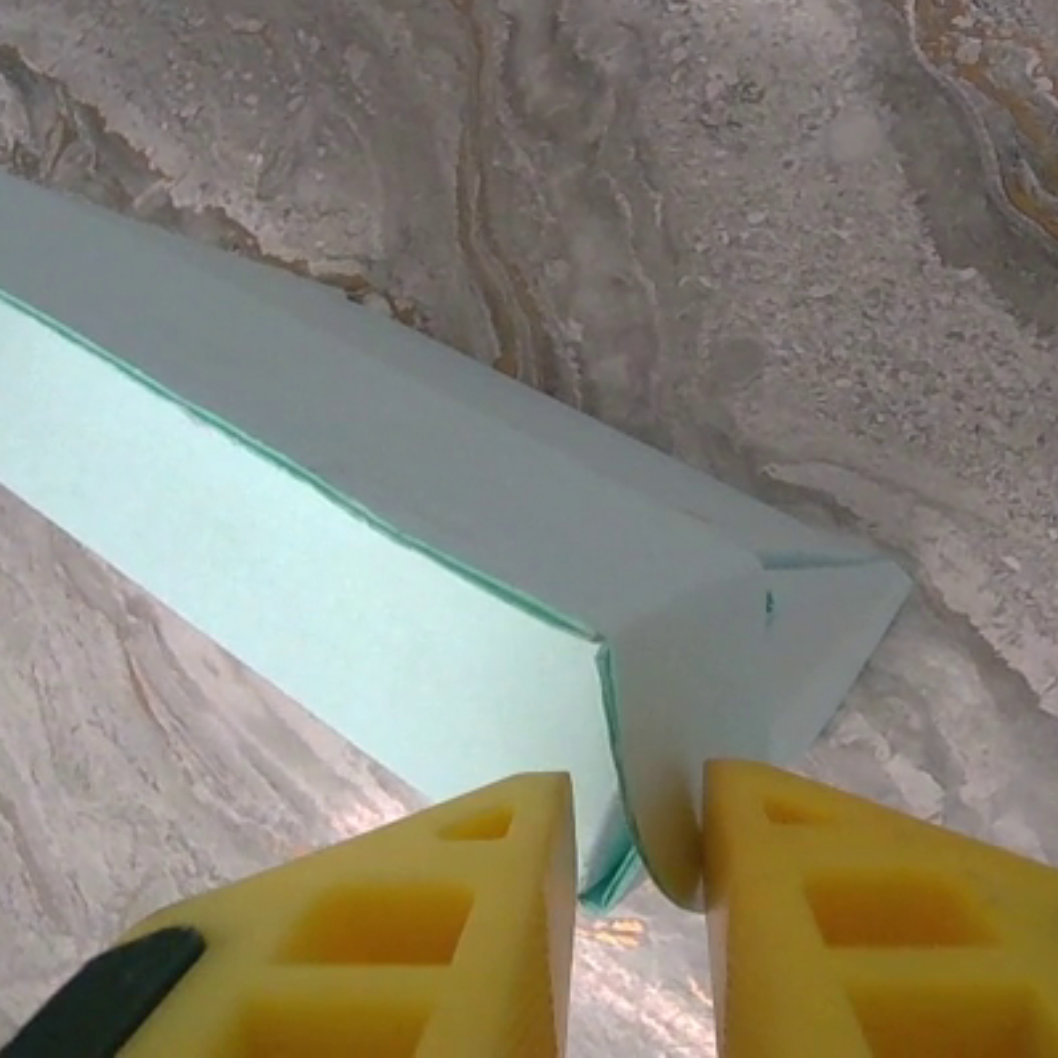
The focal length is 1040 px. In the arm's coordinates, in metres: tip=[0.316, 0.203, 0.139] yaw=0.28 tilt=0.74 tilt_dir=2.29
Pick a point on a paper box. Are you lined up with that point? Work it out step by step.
Paper box: at (306, 542)
Spot straight below the gripper: (860, 722)
Error right in the image ≈ -0.051 m
Error up in the image ≈ 0.029 m
Image right, in the arm's axes = (cos(yaw), sin(yaw)) = (cos(0.28), sin(0.28)) = (0.961, 0.276)
Image up, in the arm's axes = (-sin(yaw), cos(yaw)) = (-0.276, 0.961)
Move = error right * image right + error up * image up = -0.051 * (0.961, 0.276) + 0.029 * (-0.276, 0.961) = (-0.057, 0.014) m
Target = tip + move = (0.316, 0.203) + (-0.057, 0.014) = (0.259, 0.217) m
Length of the move = sqrt((-0.057)^2 + 0.014^2) = 0.059 m
Lined up (within 0.02 m)? 0.059 >= 0.02, so no
